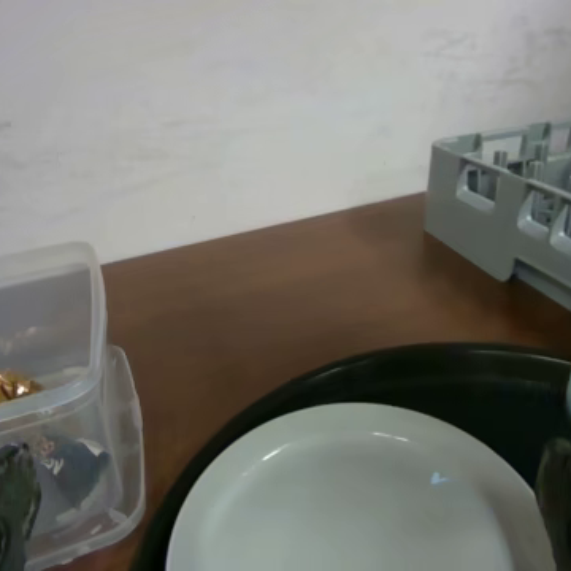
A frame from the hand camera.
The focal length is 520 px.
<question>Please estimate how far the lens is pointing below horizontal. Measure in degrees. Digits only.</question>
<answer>29</answer>
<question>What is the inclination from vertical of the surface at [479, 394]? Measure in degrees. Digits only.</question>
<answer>88</answer>
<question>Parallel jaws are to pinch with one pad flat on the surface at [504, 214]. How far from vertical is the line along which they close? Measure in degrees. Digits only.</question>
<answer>84</answer>
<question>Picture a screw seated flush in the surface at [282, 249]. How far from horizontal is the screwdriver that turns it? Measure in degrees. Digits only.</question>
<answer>90</answer>
